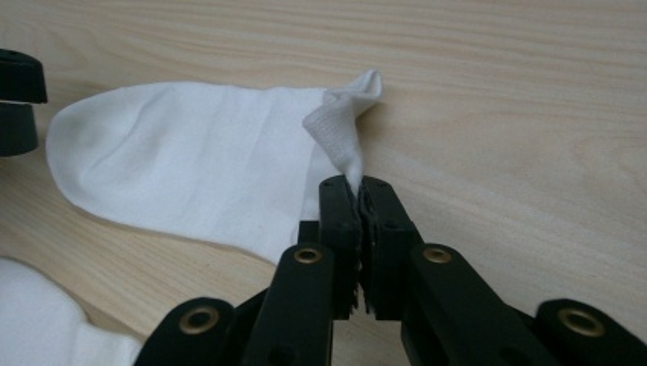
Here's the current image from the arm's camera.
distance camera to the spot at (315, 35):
18 centimetres
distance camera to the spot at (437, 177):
13 centimetres
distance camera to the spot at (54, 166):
17 centimetres
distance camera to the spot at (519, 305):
11 centimetres
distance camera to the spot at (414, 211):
13 centimetres
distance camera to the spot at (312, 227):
8 centimetres
